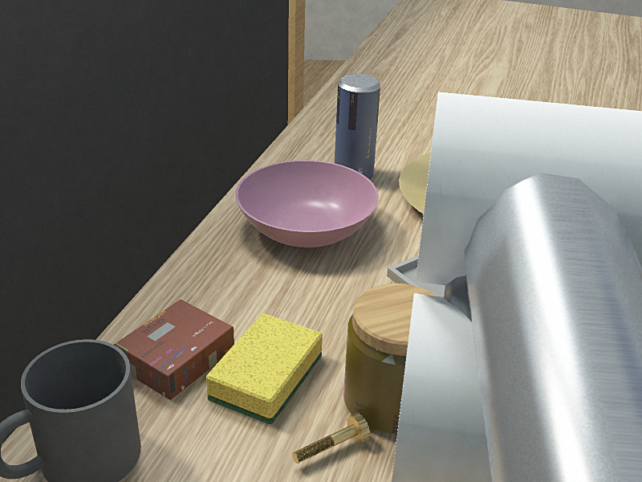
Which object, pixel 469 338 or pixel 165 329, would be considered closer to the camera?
pixel 469 338

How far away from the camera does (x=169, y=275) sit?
0.843 m

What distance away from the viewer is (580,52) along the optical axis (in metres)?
1.474

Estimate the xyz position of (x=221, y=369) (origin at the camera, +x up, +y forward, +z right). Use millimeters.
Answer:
(-112, 681, -87)

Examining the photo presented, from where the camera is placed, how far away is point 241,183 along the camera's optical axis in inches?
36.08

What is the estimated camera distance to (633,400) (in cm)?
28.6

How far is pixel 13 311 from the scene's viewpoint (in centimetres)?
111.8

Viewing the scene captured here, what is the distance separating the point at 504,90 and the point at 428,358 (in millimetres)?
993

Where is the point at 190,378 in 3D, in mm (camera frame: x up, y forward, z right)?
(-123, 702, -117)

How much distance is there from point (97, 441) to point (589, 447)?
1.337ft

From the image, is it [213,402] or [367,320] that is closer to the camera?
[367,320]

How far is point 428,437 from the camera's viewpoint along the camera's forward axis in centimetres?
39.3

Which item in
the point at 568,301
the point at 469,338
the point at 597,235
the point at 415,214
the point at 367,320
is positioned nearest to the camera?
the point at 568,301

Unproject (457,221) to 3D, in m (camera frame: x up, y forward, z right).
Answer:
(0.010, 0.402, 0.070)

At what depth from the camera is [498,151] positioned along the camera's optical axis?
39.8cm

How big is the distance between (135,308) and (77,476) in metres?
0.229

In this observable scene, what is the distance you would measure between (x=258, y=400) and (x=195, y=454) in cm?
6.7

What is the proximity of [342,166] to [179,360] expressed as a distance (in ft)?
1.202

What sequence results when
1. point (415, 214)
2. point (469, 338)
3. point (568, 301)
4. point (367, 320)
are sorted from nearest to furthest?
point (568, 301), point (469, 338), point (367, 320), point (415, 214)

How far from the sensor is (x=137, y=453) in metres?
0.628

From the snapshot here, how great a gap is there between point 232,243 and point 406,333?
13.25 inches

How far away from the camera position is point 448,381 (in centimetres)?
39.2

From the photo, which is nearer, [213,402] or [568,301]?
[568,301]
